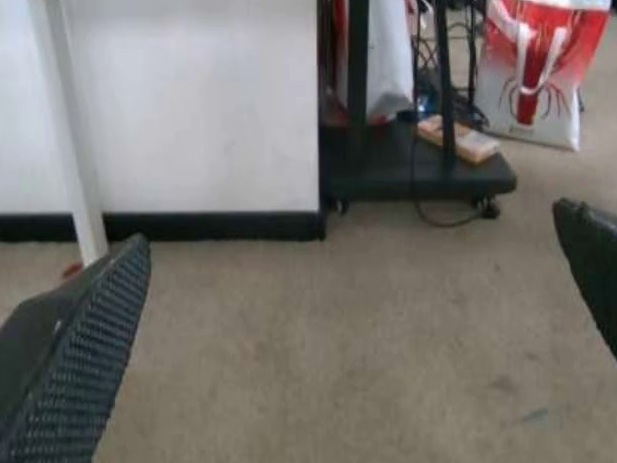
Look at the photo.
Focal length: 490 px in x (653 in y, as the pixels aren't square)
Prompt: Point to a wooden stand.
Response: not in view

Prompt: If I drew a straight line from the black wheeled stand seen at (418, 164) to the point at (404, 440), how long would it be?
Response: ~524 millimeters

